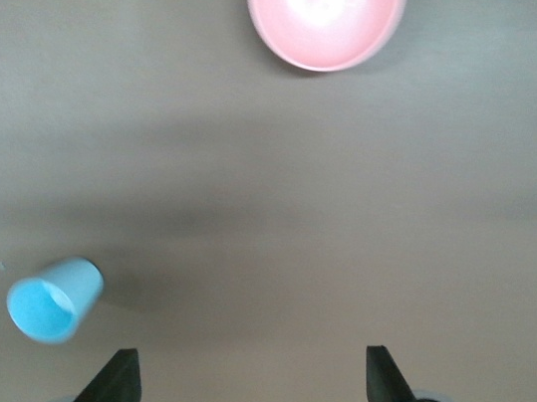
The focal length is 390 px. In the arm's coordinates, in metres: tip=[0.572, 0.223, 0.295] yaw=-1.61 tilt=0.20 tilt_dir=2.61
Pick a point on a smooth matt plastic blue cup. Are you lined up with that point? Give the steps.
Smooth matt plastic blue cup: pixel (51, 301)
Where the gripper would land: (292, 188)
Error right in the picture ≈ -0.297 m
Error up in the picture ≈ -0.136 m
Picture right, in the arm's axes = (cos(yaw), sin(yaw)) = (cos(-1.61), sin(-1.61)) = (-0.039, -0.999)
Picture up, in the arm's axes = (-sin(yaw), cos(yaw)) = (0.999, -0.039)
Move = error right × picture right + error up × picture up = -0.297 × (-0.039, -0.999) + (-0.136) × (0.999, -0.039) = (-0.124, 0.302) m
Target = tip + move = (0.572, 0.223) + (-0.124, 0.302) = (0.448, 0.525) m
Length of the move = √((-0.124)² + 0.302²) = 0.326 m
Lined up (within 0.02 m)? 0.326 ≥ 0.02, so no
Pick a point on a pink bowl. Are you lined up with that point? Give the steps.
Pink bowl: pixel (323, 20)
Where the gripper would land: (292, 188)
Error right in the picture ≈ 0.032 m
Error up in the picture ≈ 0.176 m
Picture right, in the arm's axes = (cos(yaw), sin(yaw)) = (cos(-1.61), sin(-1.61)) = (-0.039, -0.999)
Picture up, in the arm's axes = (-sin(yaw), cos(yaw)) = (0.999, -0.039)
Move = error right × picture right + error up × picture up = 0.032 × (-0.039, -0.999) + 0.176 × (0.999, -0.039) = (0.175, -0.039) m
Target = tip + move = (0.572, 0.223) + (0.175, -0.039) = (0.747, 0.184) m
Length of the move = √(0.175² + (-0.039)²) = 0.179 m
Lined up (within 0.02 m)? 0.179 ≥ 0.02, so no
